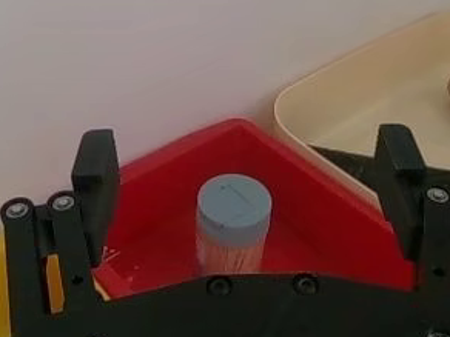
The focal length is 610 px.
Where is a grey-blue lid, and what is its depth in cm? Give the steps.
Pixel: (233, 200)
Endpoints: (198, 210), (270, 210)
Size in the image = 270 - 198 = 72 px
Real size: about 4.8 cm
Depth = focal length * real size / size in the image = 610 * 4.8 / 72 = 40.7 cm
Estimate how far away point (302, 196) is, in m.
0.48
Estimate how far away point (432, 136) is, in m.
0.67
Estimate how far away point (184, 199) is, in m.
0.50
